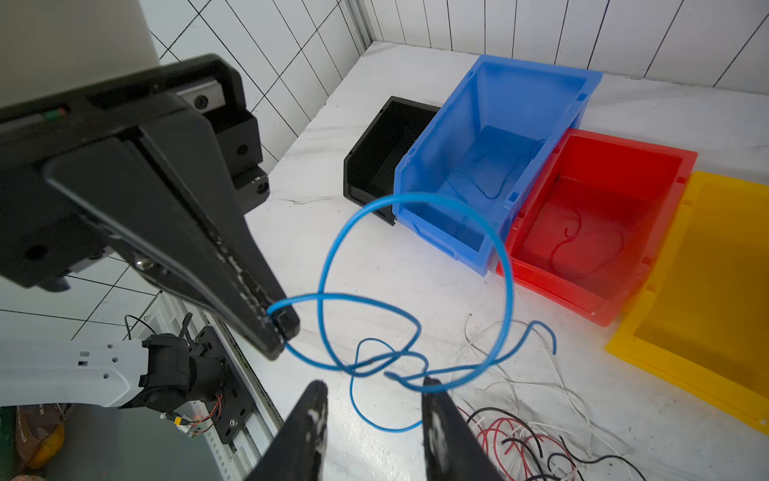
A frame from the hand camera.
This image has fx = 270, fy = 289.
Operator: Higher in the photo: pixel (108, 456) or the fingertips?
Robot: the fingertips
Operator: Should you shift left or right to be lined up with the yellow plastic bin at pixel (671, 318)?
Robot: right
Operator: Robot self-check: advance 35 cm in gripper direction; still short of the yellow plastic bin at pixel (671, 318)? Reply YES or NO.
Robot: NO
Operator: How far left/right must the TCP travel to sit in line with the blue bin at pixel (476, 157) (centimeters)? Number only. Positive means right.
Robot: +16.8
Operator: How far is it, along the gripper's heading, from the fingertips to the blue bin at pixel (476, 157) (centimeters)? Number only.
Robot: 39.7
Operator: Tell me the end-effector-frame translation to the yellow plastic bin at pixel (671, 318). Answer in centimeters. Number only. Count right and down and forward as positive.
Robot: +31.5, +10.8, +16.1
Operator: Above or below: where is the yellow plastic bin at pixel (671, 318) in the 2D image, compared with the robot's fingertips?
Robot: above
